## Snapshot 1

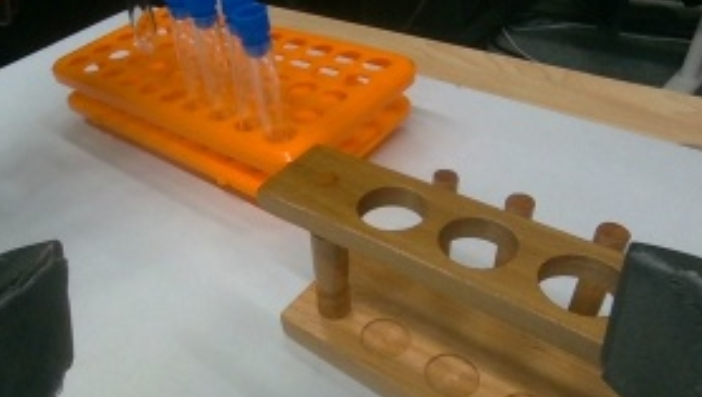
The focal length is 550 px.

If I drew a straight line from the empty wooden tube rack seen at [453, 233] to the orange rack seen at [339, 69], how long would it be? Around 7.6 inches
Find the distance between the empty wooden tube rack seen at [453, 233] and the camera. Around 7.0 inches
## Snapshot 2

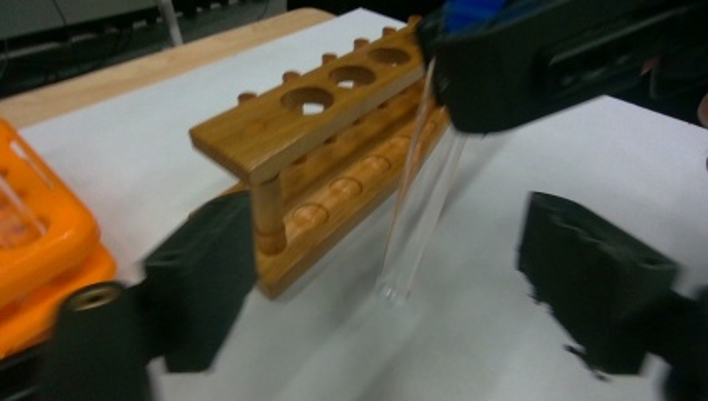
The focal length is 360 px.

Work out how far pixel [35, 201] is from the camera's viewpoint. Around 6.0 inches
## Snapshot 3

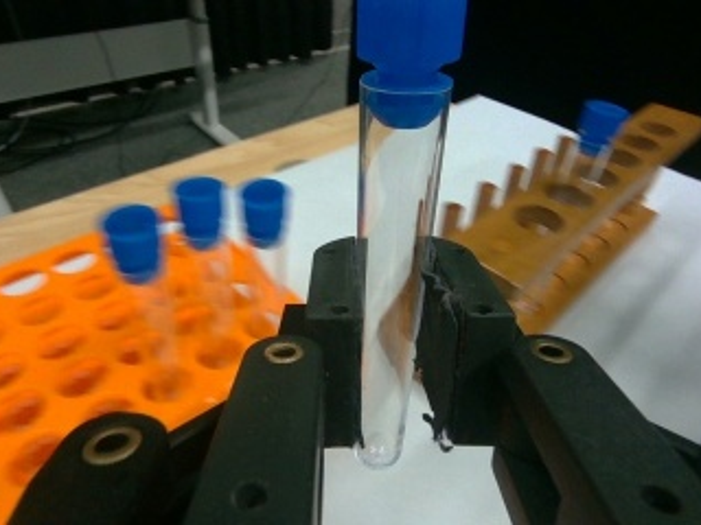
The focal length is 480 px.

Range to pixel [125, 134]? Around 68.9 inches
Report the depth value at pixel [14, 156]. Around 62.2 inches
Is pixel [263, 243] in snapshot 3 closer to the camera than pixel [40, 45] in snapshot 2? Yes
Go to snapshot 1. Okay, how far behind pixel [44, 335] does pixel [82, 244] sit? Around 9.1 inches
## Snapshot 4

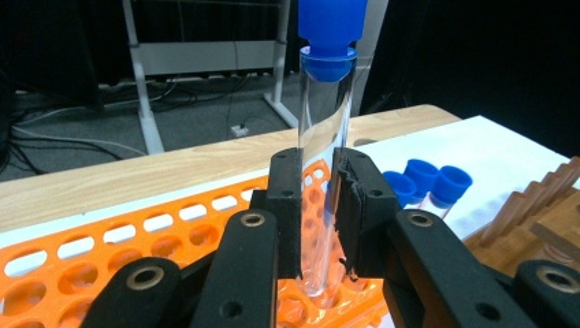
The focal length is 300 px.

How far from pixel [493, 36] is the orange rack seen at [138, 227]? Around 46.9 inches
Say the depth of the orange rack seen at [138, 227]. Around 7.3 inches
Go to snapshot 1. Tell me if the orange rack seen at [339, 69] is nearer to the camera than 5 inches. No
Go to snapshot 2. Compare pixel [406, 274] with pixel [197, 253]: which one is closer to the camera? Pixel [197, 253]
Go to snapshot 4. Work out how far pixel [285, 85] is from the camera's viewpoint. Around 87.2 inches
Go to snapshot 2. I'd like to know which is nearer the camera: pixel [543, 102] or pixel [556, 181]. Pixel [543, 102]
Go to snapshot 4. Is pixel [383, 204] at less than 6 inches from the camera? Yes
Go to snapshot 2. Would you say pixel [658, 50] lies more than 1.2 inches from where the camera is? Yes
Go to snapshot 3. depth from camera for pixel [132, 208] Around 5.2 inches
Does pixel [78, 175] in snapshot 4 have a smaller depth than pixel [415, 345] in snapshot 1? No
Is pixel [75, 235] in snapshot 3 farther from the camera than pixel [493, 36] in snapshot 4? No
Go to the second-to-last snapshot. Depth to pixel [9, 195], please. Around 55.6 inches
